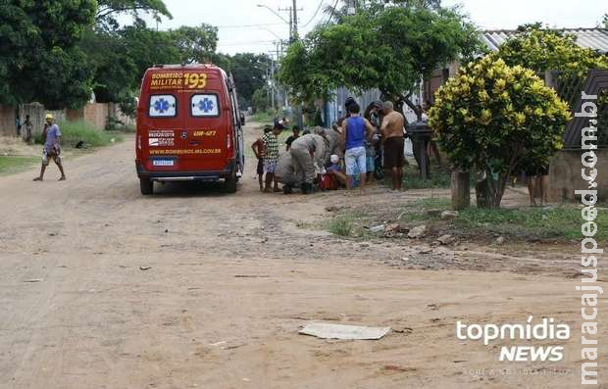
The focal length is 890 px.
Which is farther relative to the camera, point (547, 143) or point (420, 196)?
point (420, 196)

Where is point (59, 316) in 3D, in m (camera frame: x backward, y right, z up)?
(-7.14, -1.96, -0.98)

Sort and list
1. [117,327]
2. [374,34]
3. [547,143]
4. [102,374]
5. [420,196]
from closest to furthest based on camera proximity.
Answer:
[102,374]
[117,327]
[547,143]
[420,196]
[374,34]

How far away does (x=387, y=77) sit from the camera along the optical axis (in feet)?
58.4

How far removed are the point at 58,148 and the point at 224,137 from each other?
5.98 m

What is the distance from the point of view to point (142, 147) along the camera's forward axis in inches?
693

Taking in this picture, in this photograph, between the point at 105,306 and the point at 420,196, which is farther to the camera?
the point at 420,196

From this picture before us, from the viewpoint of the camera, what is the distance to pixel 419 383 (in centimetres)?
519

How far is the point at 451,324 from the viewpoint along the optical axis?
6.44m

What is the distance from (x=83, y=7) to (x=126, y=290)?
1272 inches

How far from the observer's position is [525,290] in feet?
24.7

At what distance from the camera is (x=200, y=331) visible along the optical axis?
6535 millimetres

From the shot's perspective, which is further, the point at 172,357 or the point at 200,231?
the point at 200,231

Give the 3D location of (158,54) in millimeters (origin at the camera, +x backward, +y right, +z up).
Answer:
(-57031, -9307, 8962)

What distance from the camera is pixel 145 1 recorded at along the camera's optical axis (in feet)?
182

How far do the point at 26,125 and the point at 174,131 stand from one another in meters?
25.7

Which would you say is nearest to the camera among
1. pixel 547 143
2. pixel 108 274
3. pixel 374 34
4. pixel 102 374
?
pixel 102 374

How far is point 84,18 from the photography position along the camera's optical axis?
38.3 meters

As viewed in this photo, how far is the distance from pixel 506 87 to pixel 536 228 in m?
1.87

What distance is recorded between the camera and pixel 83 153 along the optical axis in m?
37.6

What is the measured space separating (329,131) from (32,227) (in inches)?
265

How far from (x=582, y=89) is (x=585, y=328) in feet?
27.1

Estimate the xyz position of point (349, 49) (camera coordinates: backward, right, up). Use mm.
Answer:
(-17531, 896, 2851)
